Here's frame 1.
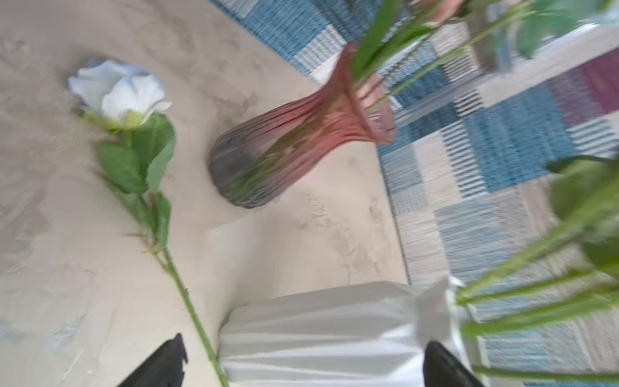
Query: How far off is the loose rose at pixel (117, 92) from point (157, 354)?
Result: 24.3 cm
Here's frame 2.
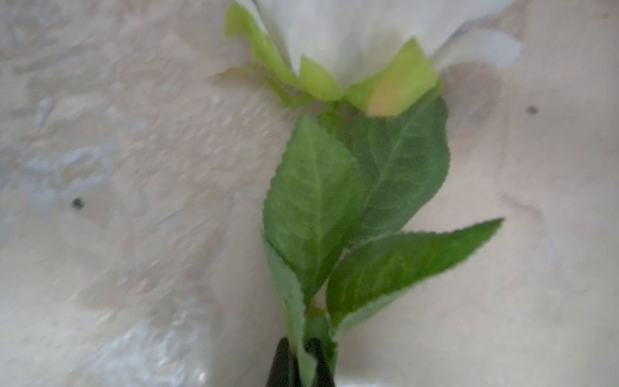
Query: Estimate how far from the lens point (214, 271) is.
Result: 9.5 cm
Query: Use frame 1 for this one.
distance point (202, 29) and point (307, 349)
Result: 44.5 cm
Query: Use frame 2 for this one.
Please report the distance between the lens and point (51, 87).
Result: 9.1 cm
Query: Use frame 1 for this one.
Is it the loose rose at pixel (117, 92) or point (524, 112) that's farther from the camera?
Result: point (524, 112)
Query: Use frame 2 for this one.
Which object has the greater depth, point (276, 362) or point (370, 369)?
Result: point (370, 369)
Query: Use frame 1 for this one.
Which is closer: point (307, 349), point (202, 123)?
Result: point (307, 349)
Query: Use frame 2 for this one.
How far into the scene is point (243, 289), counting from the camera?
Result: 9.5 cm
